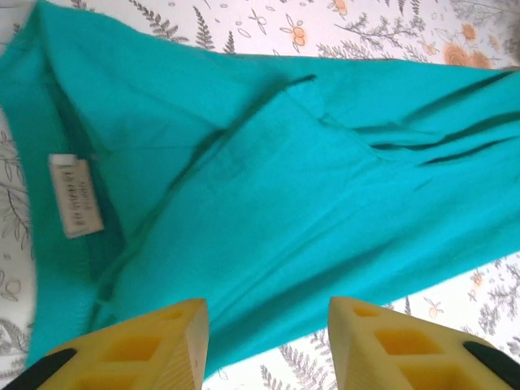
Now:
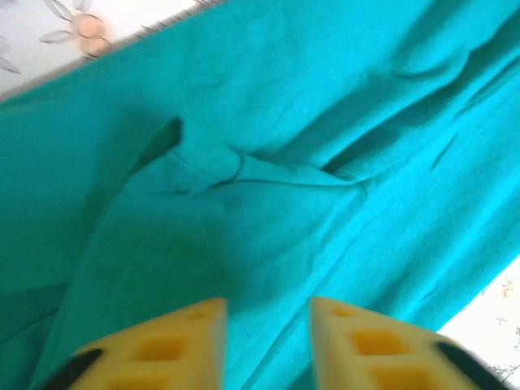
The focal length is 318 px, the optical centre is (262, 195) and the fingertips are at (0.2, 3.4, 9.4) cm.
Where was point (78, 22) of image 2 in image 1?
[295, 29]
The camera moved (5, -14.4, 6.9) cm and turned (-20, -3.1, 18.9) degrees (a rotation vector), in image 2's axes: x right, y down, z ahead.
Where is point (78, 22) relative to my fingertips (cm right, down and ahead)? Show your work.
Match in image 1: (295, 29)
Lens distortion: small
With the camera's turn undone = (295, 29) rotated by (20, 3.1, -18.9) degrees = (230, -158)
Disparity in y = -158 − 22 = -180 px
Pixels from centre = -158 − 195 = -353 px
Depth = (focal length × move down − pixels from centre × move ahead) ÷ disparity = (318 × (-14.4) − (-353) × 6.9) ÷ (-180) = (-4579.2 − (-2435.7)) ÷ (-180) = -2143.5 ÷ (-180) = 11.9 cm
Right of the camera ≈ -7.0 cm
Down from the camera ≈ -6.6 cm
Offset = (right, down, depth) − fingertips = (-7.0, -6.6, 11.9) − (0.2, 3.4, 9.4) = (-7.2, -10.0, 2.5) cm
Between the fingers? no
